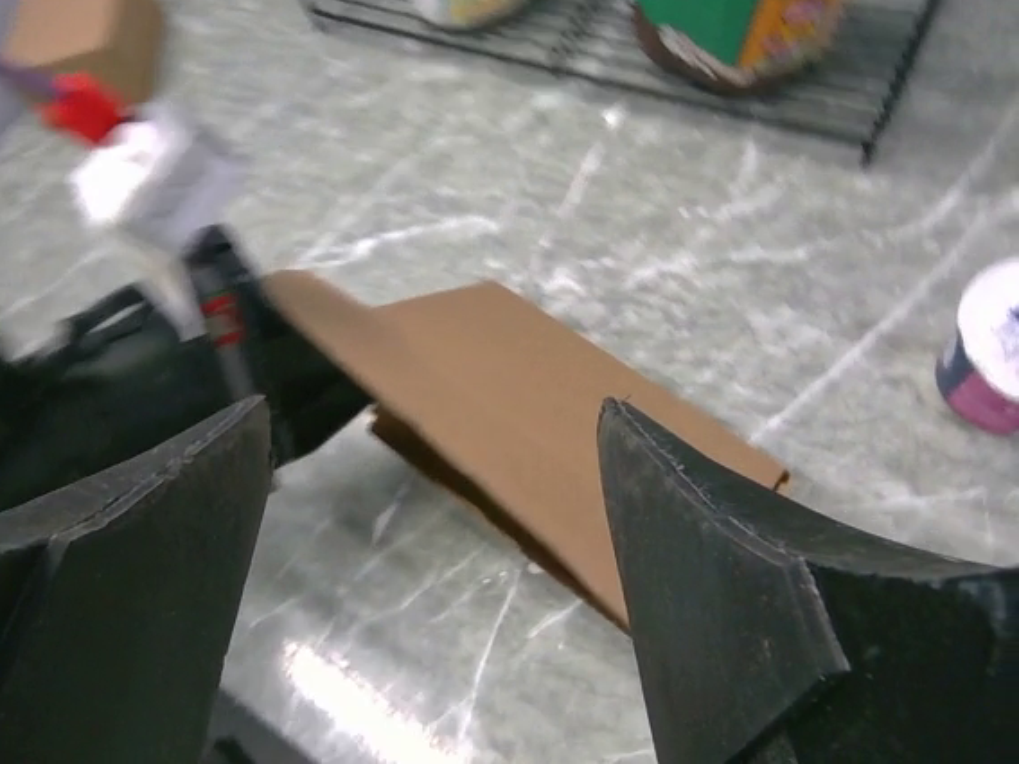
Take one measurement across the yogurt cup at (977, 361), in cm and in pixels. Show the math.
Real span ≈ 7.0 cm
Edges: (977, 275), (977, 425)
Apparent span = 425 - 275 = 150 px
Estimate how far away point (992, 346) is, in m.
0.29
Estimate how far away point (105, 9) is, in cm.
56.5
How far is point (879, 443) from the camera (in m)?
0.35
